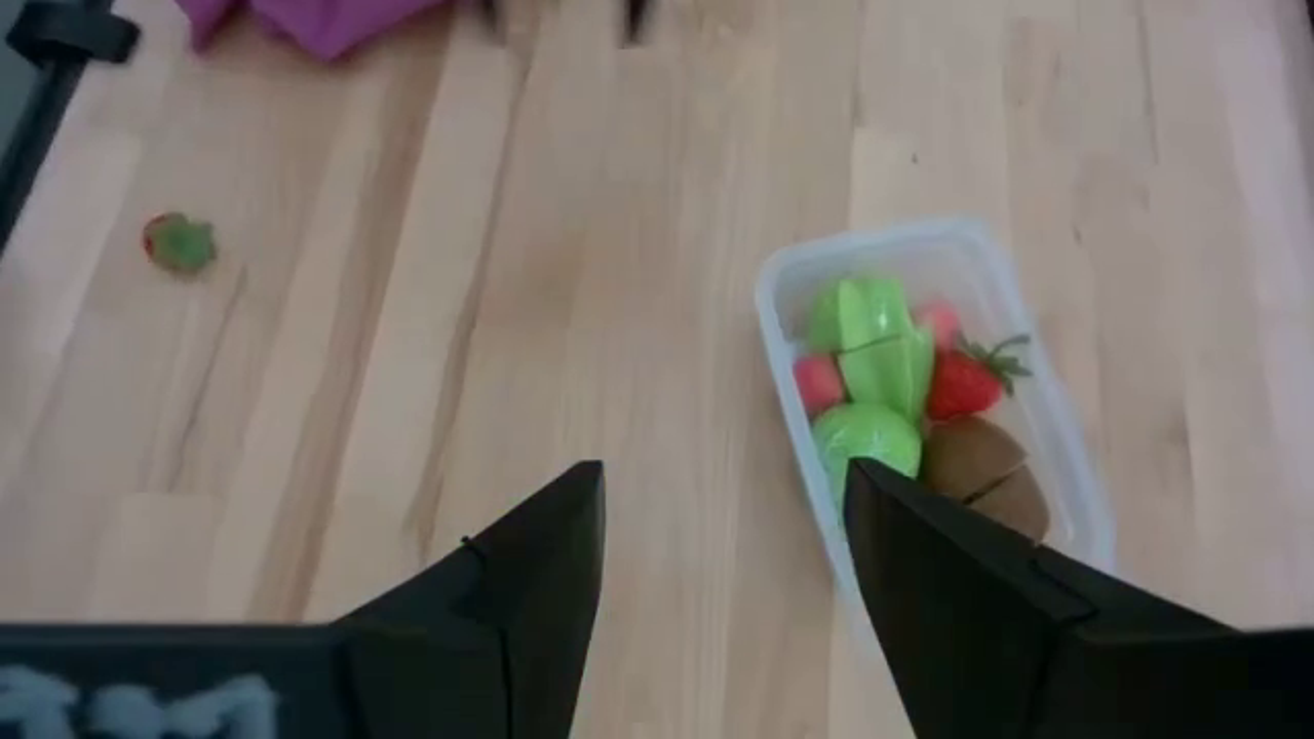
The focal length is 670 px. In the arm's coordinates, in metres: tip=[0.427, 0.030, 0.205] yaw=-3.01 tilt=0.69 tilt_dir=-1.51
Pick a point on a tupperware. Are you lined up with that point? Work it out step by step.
Tupperware: pixel (935, 391)
Going straight down, the gripper lands at: (655, 558)
Gap right in the image: about 0.128 m
Gap up in the image: about 0.074 m
Image right, in the arm's axes = (cos(yaw), sin(yaw)) = (cos(-3.01), sin(-3.01)) = (-0.991, -0.131)
Image up, in the arm's axes = (-sin(yaw), cos(yaw)) = (0.131, -0.991)
Move = gap right * image right + gap up * image up = 0.128 * (-0.991, -0.131) + 0.074 * (0.131, -0.991) = (-0.117, -0.090) m
Goal = tip + move = (0.427, 0.030) + (-0.117, -0.090) = (0.310, -0.060) m
Length of the move = sqrt((-0.117)^2 + (-0.090)^2) = 0.148 m
Lined up (within 0.02 m)? 0.148 >= 0.02, so no
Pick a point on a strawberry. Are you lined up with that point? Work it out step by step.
Strawberry: pixel (177, 245)
Going straight down, the gripper lands at: (655, 558)
Gap right in the image: about -0.230 m
Gap up in the image: about 0.140 m
Image right, in the arm's axes = (cos(yaw), sin(yaw)) = (cos(-3.01), sin(-3.01)) = (-0.991, -0.131)
Image up, in the arm's axes = (-sin(yaw), cos(yaw)) = (0.131, -0.991)
Move = gap right * image right + gap up * image up = -0.230 * (-0.991, -0.131) + 0.140 * (0.131, -0.991) = (0.246, -0.109) m
Goal = tip + move = (0.427, 0.030) + (0.246, -0.109) = (0.673, -0.079) m
Length of the move = sqrt(0.246^2 + (-0.109)^2) = 0.269 m
Lined up (within 0.02 m)? 0.269 >= 0.02, so no
